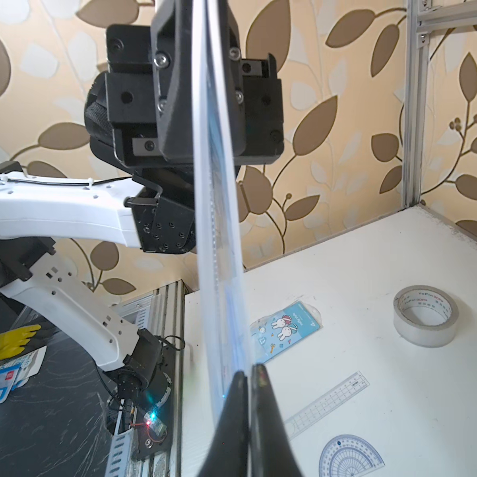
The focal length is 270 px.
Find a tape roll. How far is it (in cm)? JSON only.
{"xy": [424, 307], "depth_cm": 50.0}
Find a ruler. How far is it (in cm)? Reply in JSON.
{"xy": [355, 383], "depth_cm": 44.8}
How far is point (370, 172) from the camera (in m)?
0.764
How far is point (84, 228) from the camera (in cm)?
27.9
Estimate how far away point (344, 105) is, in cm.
66.3
